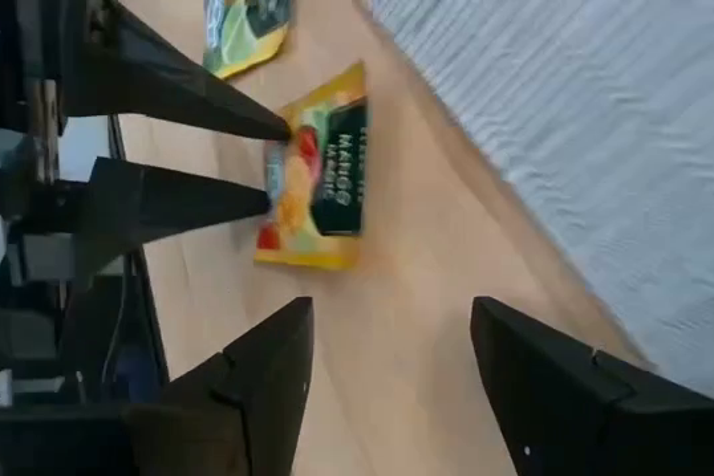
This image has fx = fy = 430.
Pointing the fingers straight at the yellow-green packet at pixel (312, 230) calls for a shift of 0.029 m left and 0.002 m up.
